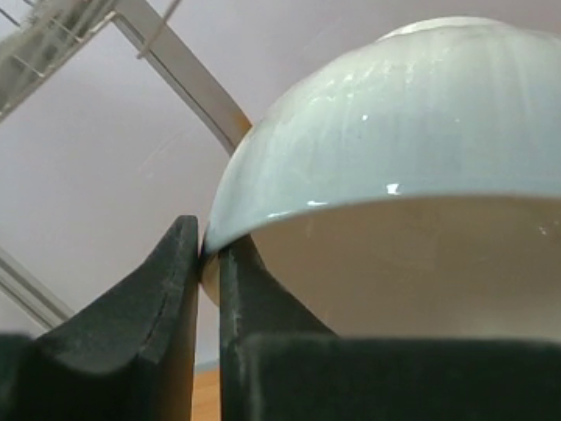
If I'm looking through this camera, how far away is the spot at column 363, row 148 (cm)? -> 10.2 centimeters.
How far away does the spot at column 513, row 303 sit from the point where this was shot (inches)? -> 7.1 inches.
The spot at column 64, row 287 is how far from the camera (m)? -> 0.791 meters.
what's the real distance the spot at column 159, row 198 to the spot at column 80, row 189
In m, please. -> 0.099 meters.
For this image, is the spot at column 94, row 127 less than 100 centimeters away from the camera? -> Yes.
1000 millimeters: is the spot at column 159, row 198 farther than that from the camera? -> No.
